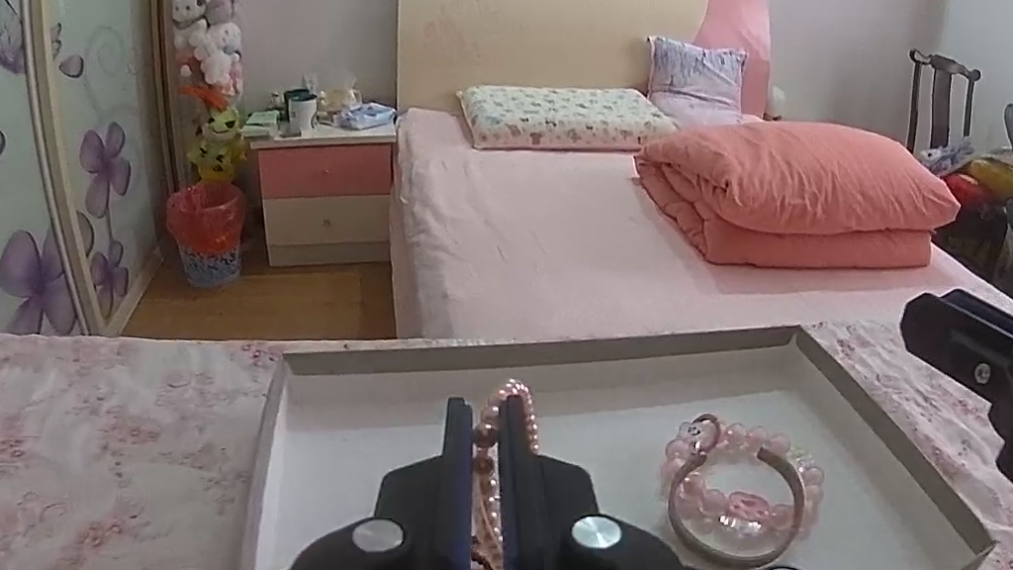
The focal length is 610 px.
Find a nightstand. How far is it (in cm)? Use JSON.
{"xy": [329, 177], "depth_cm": 189.4}
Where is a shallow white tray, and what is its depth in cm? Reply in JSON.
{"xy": [895, 539], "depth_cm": 23.8}
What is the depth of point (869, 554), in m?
0.23
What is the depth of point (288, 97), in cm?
194.9
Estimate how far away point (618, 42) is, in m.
2.13
